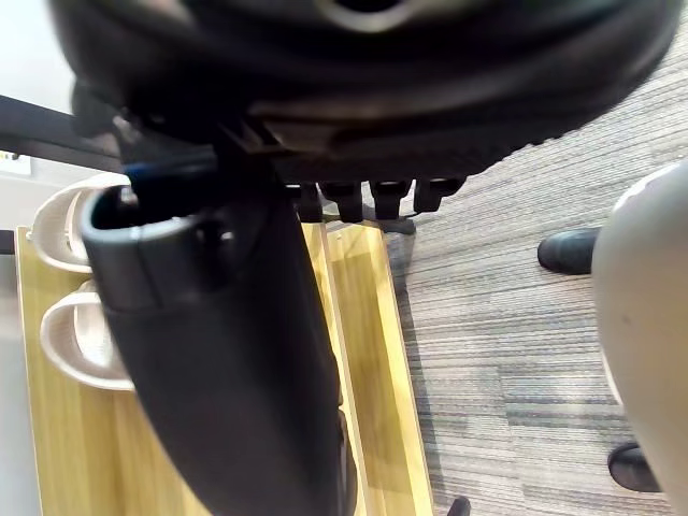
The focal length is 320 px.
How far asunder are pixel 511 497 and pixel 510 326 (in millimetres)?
283

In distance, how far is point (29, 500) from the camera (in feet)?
0.982

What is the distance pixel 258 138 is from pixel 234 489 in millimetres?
66

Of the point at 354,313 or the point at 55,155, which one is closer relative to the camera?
the point at 55,155

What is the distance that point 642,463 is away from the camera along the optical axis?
0.430m

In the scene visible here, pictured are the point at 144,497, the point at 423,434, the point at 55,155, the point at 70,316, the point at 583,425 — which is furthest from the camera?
the point at 423,434

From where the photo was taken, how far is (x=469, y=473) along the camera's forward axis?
0.566 meters

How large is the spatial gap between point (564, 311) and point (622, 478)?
0.794ft

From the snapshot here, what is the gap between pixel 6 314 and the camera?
1.065 feet

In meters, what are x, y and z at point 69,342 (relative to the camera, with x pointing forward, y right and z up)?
(0.256, -0.227, -0.065)

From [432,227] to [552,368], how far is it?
0.985 feet

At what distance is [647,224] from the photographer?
0.151 m

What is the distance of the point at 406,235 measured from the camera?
2.086 feet

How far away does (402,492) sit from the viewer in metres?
0.523

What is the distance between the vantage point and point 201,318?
0.050 metres

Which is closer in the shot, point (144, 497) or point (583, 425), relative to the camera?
point (144, 497)

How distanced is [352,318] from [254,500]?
50.2cm

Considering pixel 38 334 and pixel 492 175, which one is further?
pixel 492 175

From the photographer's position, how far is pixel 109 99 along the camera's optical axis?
4.6 centimetres

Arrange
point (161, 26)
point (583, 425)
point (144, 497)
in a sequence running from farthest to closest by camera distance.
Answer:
point (583, 425)
point (144, 497)
point (161, 26)

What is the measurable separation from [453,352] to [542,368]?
0.456 feet

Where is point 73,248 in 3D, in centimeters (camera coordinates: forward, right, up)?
(27.0, -23.5, 1.0)

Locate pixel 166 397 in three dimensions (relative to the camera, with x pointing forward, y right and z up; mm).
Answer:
(55, -32, -23)
